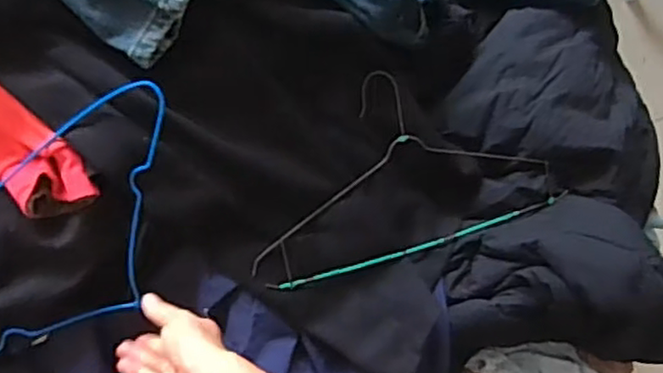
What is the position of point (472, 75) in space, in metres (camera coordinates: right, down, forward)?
(0.167, -0.130, 0.794)

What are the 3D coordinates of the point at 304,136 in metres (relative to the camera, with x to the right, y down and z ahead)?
(-0.027, -0.052, 0.732)

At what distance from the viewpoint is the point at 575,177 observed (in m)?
0.805

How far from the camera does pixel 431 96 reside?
2.576ft

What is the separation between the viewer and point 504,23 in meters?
0.807

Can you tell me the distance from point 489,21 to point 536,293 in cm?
34.1

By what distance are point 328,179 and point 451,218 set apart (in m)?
0.161

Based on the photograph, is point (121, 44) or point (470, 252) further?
point (470, 252)

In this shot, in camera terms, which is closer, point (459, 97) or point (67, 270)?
point (67, 270)

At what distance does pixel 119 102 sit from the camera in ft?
2.147

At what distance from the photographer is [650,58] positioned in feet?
4.986

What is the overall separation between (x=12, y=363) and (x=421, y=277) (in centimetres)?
44.9

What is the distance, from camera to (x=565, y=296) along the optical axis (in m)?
0.713

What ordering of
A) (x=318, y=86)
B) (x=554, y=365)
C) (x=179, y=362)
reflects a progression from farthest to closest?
(x=554, y=365) → (x=318, y=86) → (x=179, y=362)

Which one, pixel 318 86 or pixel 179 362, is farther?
pixel 318 86

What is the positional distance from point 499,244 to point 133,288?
396 mm

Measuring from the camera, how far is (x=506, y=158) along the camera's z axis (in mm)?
785

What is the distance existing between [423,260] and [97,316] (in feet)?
1.178

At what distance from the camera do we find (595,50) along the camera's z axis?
795mm

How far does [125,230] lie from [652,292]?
0.563 m

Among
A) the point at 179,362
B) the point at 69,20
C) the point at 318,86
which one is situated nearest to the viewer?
the point at 179,362

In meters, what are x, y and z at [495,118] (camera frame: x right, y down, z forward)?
(0.192, -0.079, 0.785)

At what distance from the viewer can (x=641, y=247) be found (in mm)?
744
